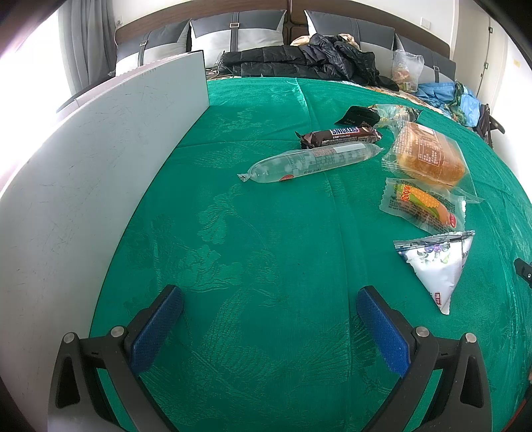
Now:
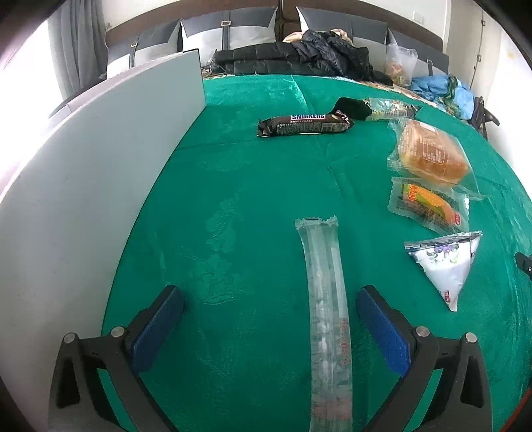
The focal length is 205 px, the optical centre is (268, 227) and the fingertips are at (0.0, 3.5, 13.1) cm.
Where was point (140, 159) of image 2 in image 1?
[141, 154]
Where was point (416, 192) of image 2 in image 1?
[409, 192]
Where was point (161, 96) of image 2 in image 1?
[164, 95]
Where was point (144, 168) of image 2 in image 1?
[145, 163]
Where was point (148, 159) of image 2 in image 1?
[149, 155]
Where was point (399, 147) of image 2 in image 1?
[394, 148]
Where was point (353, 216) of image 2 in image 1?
[343, 214]
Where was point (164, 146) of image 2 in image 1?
[165, 143]
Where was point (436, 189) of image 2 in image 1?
[432, 191]
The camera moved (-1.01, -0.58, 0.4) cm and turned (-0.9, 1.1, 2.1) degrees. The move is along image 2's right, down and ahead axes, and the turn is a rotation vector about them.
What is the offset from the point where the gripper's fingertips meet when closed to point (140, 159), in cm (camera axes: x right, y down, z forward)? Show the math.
Same point in image 1: (141, 154)
Lens distortion: too large to triangulate
Depth ≈ 13.7 cm
Right of the camera ≈ -10.5 cm
Down from the camera ≈ -5.6 cm
From the fingertips = (right, down, depth) - fingertips = (-10.5, -5.6, 13.7) - (0.0, 3.5, 13.1) = (-10.5, -9.1, 0.6) cm
Between the fingers? no
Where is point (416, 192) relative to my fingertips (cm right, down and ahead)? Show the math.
Same point in image 1: (409, 192)
Lens distortion: too large to triangulate
Depth ≈ 13.7 cm
Right of the camera ≈ 12.3 cm
Down from the camera ≈ -2.9 cm
From the fingertips = (right, down, depth) - fingertips = (12.3, -2.9, 13.7) - (0.0, 3.5, 13.1) = (12.3, -6.4, 0.6) cm
Between the fingers? no
